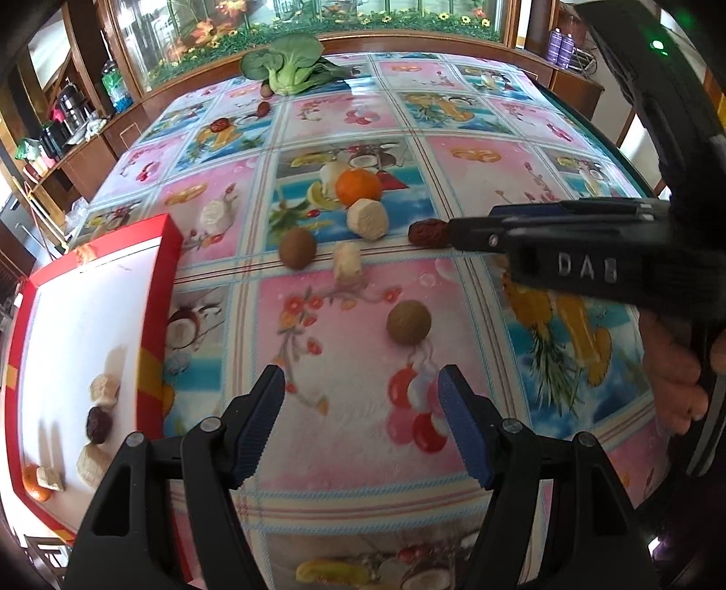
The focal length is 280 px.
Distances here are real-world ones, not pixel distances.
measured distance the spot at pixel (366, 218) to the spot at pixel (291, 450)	13.7 cm
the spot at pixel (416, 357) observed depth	14.2 cm
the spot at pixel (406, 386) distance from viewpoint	13.5 cm
